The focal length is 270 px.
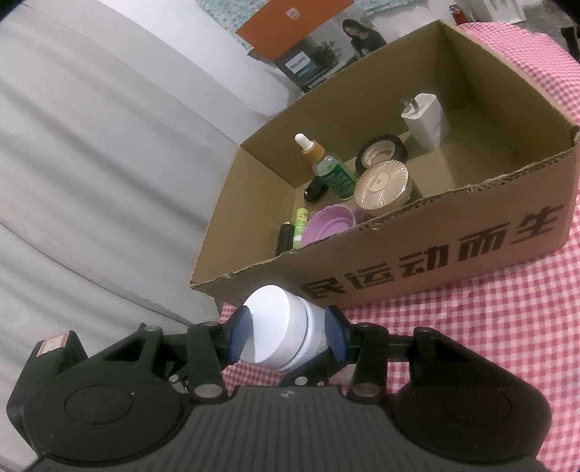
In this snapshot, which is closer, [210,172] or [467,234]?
[467,234]

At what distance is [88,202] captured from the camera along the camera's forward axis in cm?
89.5

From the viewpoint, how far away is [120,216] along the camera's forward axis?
1.00m

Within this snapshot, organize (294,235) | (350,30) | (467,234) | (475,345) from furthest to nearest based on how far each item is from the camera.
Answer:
(350,30)
(294,235)
(475,345)
(467,234)

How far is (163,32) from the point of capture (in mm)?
939

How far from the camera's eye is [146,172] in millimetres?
1094

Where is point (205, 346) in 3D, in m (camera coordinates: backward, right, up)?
(-0.079, -0.027, -0.032)

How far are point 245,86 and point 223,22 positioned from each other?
22.86 inches

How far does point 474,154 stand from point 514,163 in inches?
1.80

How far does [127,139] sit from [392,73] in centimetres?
121.3

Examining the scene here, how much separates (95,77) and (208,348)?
1496 millimetres

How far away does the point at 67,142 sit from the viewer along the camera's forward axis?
2.683 feet

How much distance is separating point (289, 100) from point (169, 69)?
31.49 inches

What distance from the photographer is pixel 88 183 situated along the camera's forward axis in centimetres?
89.7

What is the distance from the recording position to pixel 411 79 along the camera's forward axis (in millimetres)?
231

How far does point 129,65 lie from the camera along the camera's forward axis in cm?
100.0

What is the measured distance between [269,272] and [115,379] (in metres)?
0.14

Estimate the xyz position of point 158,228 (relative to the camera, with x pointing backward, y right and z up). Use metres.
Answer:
(-1.128, -0.588, 0.083)

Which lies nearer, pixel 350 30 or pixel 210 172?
pixel 350 30

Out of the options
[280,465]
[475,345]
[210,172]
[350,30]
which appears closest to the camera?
[280,465]

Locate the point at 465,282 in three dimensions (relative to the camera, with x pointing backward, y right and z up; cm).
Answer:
(-17.4, 13.5, -2.7)

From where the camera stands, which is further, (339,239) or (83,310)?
(83,310)

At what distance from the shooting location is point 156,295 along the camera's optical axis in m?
1.05
